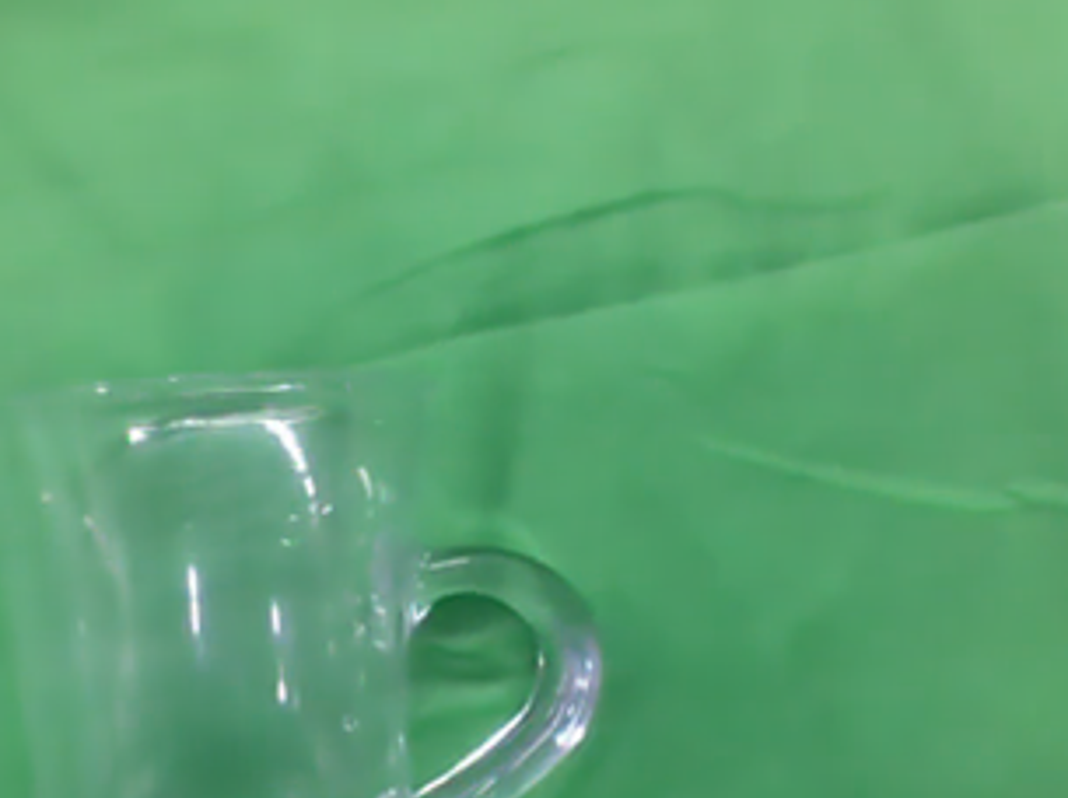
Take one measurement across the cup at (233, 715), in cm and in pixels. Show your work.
Actual span ≈ 12.5 cm
Edges: (34, 746), (601, 658)
Span in pixels = √((601 - 34)² + (746 - 658)²) = 574 px
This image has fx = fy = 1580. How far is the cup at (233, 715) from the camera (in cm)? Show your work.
Distance = focal length × actual span / span in pixels = 1580 × 12.5 / 574 = 34.4 cm
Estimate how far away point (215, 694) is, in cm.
34.5
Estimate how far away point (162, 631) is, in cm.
34.6
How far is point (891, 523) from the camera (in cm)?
33.6
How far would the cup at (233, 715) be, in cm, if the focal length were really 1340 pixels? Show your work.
Distance = focal length × actual span / span in pixels = 1340 × 12.5 / 574 = 29.2 cm
